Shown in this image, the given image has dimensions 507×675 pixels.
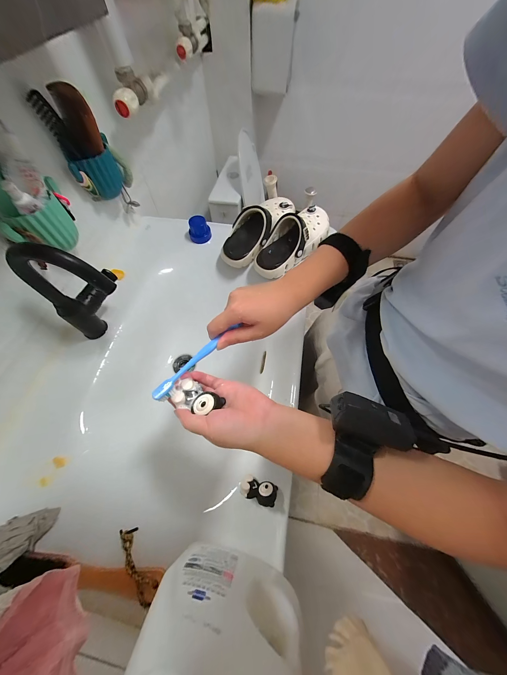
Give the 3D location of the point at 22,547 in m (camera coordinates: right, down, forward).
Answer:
(-0.319, 0.290, 0.308)

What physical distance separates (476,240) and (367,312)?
17.2 cm

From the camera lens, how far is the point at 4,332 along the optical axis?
407 mm

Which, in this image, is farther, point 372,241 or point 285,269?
point 285,269

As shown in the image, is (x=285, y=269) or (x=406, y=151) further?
(x=406, y=151)

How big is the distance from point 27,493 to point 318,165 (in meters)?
1.789

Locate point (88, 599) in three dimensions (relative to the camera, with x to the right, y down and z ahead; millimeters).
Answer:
(-222, 353, 301)

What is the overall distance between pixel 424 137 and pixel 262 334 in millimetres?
1908

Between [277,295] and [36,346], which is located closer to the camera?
[277,295]

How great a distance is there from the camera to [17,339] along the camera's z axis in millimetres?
421

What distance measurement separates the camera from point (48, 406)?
455 mm

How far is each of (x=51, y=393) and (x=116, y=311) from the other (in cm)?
21.4

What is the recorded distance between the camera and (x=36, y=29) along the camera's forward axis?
25.5 cm

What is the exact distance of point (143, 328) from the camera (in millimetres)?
585

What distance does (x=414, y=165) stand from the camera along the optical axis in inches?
57.19

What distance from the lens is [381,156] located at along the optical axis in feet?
4.489

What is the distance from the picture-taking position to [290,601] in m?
0.264

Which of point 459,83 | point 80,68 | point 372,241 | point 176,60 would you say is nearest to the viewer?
point 372,241

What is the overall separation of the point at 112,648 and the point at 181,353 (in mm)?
493

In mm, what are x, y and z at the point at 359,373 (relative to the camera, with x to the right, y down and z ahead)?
(157, 53, 329)

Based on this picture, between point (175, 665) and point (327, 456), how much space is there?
0.165 m

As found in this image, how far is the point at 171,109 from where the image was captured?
703 millimetres

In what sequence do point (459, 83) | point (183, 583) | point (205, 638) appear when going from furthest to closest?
1. point (459, 83)
2. point (183, 583)
3. point (205, 638)
